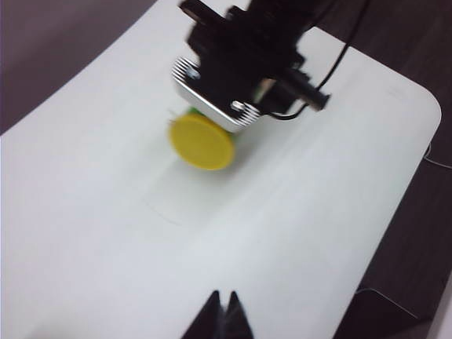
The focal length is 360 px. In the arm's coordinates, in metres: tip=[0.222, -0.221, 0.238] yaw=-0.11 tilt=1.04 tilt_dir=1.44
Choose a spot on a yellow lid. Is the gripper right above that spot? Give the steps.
Yellow lid: pixel (202, 141)
Where the gripper would land: below the image
Offset right in the image ≈ -0.038 m
Offset up in the image ≈ 0.172 m
Image right, in the arm's axes = (cos(yaw), sin(yaw)) = (cos(-0.11), sin(-0.11)) = (0.994, -0.110)
Image up, in the arm's axes = (-sin(yaw), cos(yaw)) = (0.110, 0.994)
Move = offset right × image right + offset up × image up = -0.038 × (0.994, -0.110) + 0.172 × (0.110, 0.994) = (-0.019, 0.175) m
New position = tip + move = (0.222, -0.221) + (-0.019, 0.175) = (0.203, -0.046) m
Length of the move = √((-0.019)² + 0.175²) = 0.176 m
Lined up (within 0.02 m)? 0.176 ≥ 0.02, so no
